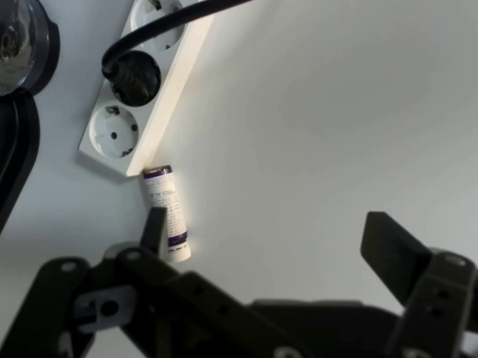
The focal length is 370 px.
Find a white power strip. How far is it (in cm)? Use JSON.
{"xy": [124, 128], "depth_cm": 28.5}
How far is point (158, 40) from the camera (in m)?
0.259
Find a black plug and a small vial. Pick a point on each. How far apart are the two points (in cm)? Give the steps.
Black plug: at (133, 76), depth: about 23.7 cm
Small vial: at (158, 175), depth: about 28.5 cm
Offset in the image plane: about 6.5 cm
Depth offset = 28.5 - 23.7 = 4.8 cm
Total distance = sqrt(offset in the image plane^2 + depth offset^2) = sqrt(6.5^2 + 4.8^2) = 8.1 cm
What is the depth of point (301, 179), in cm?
27.9
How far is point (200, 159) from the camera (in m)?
0.296
